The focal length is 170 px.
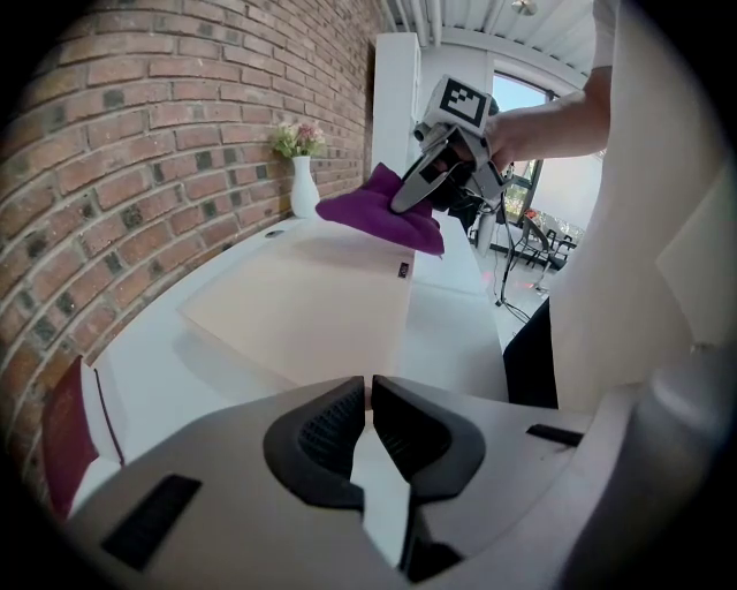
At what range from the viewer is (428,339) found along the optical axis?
216 millimetres

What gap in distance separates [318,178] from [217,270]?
64.1 centimetres

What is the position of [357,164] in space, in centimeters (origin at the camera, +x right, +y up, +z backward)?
(-8.7, 91.4, -106.5)

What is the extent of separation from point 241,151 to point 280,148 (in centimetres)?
12.2

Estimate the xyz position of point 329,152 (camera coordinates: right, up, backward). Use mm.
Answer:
(-201, 711, -728)

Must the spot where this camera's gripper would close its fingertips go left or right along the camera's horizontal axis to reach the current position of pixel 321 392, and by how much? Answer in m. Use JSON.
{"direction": "left", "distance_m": 0.034}

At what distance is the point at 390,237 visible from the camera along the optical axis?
228 mm

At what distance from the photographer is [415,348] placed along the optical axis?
0.673 ft

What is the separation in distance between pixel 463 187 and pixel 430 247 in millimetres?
99

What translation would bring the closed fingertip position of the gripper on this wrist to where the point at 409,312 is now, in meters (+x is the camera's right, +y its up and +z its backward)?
(0.050, 0.025, -0.141)

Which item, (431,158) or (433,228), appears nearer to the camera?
(431,158)

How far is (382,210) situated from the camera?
21.2 centimetres

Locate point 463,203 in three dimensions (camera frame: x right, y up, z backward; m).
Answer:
(0.148, 0.143, -0.239)

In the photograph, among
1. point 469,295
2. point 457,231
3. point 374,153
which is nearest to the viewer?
point 469,295

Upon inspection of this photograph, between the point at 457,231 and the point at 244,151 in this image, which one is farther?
the point at 457,231

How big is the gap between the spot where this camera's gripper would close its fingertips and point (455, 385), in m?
0.116

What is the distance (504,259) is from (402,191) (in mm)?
2886

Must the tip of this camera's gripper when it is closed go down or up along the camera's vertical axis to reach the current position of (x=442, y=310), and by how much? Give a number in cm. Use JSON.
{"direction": "up", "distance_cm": 2.7}

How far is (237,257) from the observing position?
0.357 m

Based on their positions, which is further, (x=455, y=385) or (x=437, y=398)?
(x=455, y=385)

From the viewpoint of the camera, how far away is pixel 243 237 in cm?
44.3

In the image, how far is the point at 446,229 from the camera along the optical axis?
567 millimetres

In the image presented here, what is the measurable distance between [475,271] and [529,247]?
2.869 m

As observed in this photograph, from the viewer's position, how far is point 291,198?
0.537m

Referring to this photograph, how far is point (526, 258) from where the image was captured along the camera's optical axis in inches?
87.90

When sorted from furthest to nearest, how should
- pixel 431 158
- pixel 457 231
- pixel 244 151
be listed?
pixel 457 231 > pixel 244 151 > pixel 431 158
